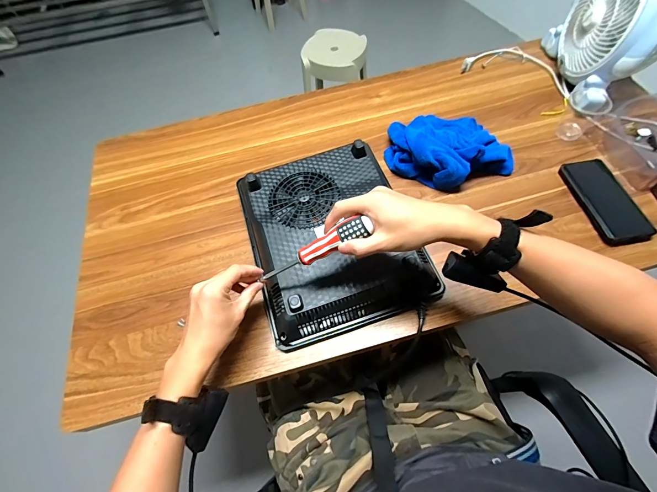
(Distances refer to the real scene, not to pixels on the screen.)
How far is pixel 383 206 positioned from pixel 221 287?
221mm

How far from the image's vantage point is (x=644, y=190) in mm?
586

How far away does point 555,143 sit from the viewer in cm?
65.6

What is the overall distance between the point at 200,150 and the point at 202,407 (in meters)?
0.527

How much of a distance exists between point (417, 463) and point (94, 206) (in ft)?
2.475

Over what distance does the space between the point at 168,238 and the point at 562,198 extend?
73.3 cm

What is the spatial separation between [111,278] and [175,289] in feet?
0.396

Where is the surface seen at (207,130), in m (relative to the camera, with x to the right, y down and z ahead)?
(-0.275, -0.261, 0.728)

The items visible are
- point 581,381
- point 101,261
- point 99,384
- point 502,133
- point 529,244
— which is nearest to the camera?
point 529,244

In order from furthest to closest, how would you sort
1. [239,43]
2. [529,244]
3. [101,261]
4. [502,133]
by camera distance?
[239,43]
[502,133]
[101,261]
[529,244]

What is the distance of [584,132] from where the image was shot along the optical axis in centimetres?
65.4

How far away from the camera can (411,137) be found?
0.586 m

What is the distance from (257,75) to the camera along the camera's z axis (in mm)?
2399

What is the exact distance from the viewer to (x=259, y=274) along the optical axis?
450mm

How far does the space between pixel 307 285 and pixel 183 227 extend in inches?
11.49

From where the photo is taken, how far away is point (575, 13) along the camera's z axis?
69.3 cm

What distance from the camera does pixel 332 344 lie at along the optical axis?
0.491 m

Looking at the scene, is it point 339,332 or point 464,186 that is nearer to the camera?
point 339,332

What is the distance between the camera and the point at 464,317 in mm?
492

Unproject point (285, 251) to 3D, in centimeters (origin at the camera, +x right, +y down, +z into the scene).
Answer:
(-6.8, 0.8, 50.7)

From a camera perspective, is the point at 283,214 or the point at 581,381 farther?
the point at 581,381

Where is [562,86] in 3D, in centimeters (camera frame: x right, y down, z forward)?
(53.0, -36.1, 72.8)

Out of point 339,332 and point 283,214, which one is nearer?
point 339,332
